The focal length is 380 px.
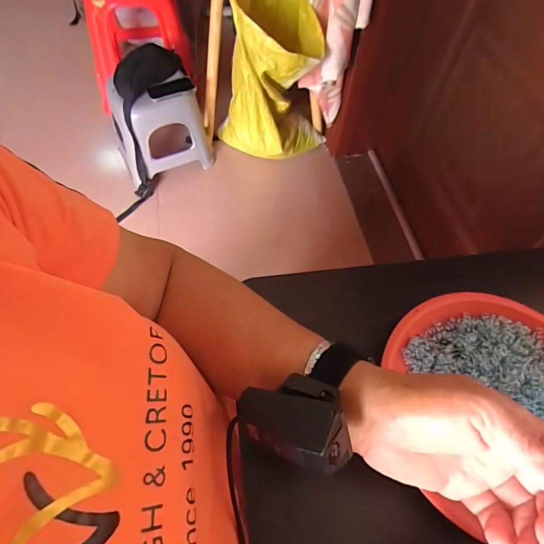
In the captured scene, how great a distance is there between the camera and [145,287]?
29.3cm

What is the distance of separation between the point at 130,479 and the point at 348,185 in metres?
1.48

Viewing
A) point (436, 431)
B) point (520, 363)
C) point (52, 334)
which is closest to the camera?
point (52, 334)

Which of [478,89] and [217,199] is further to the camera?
[217,199]

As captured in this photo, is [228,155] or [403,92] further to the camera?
[228,155]

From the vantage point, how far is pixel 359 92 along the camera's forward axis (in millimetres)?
1384

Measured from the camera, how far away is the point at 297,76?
1088mm

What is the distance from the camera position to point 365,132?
5.093 ft

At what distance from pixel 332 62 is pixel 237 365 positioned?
3.629 feet

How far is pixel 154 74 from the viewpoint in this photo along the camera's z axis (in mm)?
1256

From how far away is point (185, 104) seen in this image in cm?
125.3

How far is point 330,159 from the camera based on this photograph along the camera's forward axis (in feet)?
5.01

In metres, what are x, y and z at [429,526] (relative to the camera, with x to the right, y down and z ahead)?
(0.132, 0.211, 0.334)

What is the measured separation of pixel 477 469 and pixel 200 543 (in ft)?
0.56

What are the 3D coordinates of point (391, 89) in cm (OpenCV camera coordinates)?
(42.6, -65.8, 134.8)

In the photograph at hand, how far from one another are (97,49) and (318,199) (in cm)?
98.0

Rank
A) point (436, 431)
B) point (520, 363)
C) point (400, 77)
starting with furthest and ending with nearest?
point (400, 77) → point (520, 363) → point (436, 431)

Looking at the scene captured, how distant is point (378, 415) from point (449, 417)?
3.9 cm

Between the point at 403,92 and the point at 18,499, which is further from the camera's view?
the point at 403,92

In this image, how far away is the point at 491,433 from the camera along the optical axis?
0.21 m

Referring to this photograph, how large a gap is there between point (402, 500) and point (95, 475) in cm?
27.7

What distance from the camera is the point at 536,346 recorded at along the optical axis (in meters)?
0.35

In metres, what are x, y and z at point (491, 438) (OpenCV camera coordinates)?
(0.118, 0.088, 0.213)
